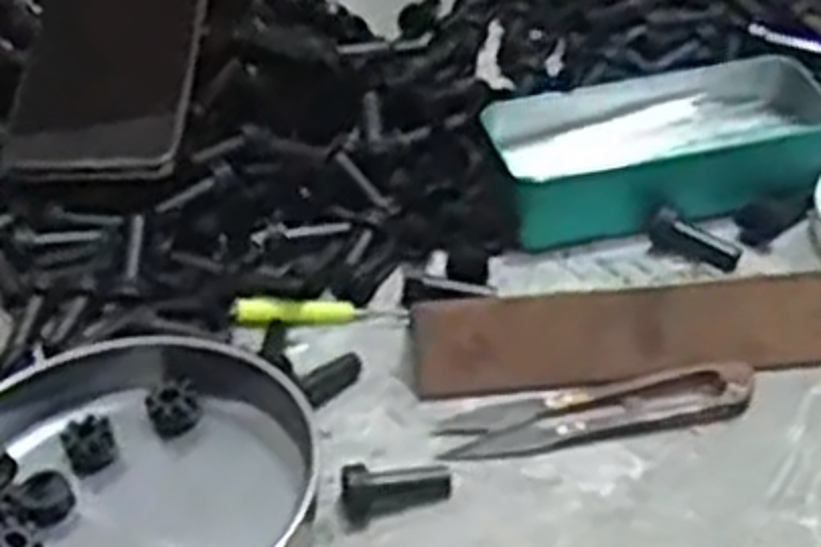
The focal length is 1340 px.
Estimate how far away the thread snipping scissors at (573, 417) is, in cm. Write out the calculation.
Edge pixels: (435, 436), (755, 381)
Physical size across the view: about 12.0 cm
Size in pixels = sqrt((755 - 435)^2 + (436 - 381)^2) = 325 px
Depth = focal length * physical size / size in pixels = 1340 * 12.0 / 325 = 49.5 cm
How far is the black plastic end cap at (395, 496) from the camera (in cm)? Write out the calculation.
Edge pixels: (339, 494), (451, 494)
Physical size across the view: about 3.9 cm
Size in pixels = 451 - 339 = 112 px
Depth = focal length * physical size / size in pixels = 1340 * 3.9 / 112 = 46.7 cm
